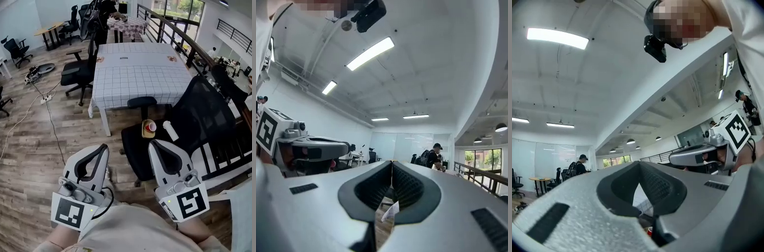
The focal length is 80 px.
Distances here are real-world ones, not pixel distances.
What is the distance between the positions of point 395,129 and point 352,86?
3637 millimetres

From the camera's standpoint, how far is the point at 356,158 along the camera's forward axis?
17.928 feet

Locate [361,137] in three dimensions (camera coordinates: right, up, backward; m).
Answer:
(-1.502, -0.810, -6.118)

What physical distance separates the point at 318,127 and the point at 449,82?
20.613ft

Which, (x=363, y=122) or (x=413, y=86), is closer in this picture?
(x=413, y=86)

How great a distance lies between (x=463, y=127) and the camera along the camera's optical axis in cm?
187.7

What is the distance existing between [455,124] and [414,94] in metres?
2.531

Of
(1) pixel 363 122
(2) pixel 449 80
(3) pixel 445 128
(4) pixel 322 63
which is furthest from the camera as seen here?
(1) pixel 363 122

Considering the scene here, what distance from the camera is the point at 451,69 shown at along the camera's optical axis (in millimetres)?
1815

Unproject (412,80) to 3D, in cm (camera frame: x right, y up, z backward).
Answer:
(111.6, 171.4, -276.1)

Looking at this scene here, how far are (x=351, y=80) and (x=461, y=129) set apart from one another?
476.3 cm

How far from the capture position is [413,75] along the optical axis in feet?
8.396

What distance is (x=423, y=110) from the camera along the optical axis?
414.5cm

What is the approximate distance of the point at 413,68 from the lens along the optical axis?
2294 millimetres

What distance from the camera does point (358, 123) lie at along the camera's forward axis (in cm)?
599.1

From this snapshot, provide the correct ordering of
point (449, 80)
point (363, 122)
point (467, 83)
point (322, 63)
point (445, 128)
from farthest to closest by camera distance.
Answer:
point (363, 122)
point (445, 128)
point (322, 63)
point (449, 80)
point (467, 83)

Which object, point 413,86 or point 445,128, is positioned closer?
point 413,86

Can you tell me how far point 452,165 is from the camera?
293.7 centimetres

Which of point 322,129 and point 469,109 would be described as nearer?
point 469,109

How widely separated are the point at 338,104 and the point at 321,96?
99.5 centimetres

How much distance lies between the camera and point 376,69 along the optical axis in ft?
8.804

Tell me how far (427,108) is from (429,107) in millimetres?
122

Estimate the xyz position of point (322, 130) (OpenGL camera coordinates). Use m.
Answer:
(-3.208, -0.265, -4.145)
